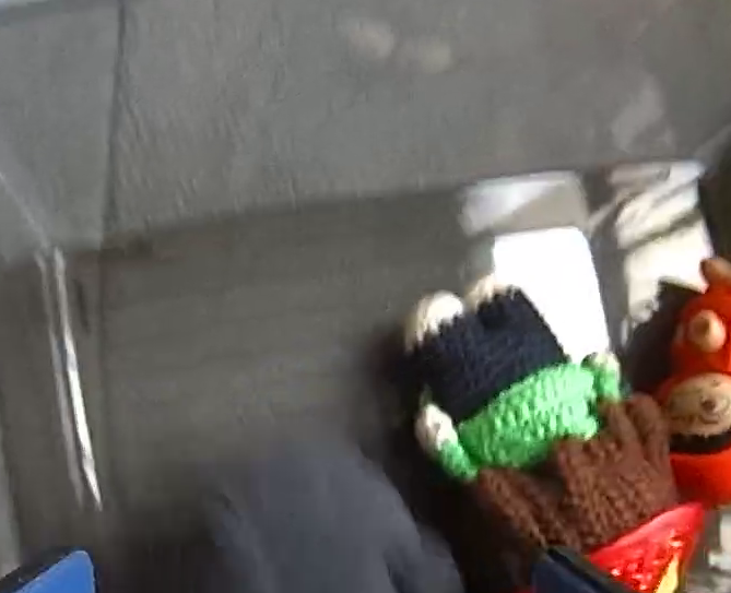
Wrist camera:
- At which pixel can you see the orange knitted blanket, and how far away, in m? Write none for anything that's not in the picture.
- none
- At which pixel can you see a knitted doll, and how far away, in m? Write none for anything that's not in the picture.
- (x=522, y=447), 0.25 metres
